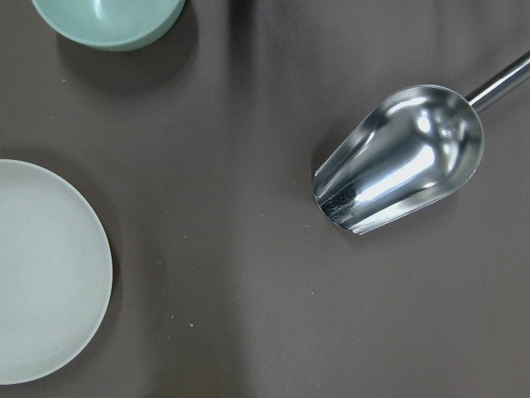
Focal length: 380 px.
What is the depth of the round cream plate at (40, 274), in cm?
33.9
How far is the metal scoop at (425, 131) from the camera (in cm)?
32.0
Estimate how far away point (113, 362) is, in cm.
36.1
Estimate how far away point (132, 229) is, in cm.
36.2
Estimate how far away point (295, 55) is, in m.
0.361
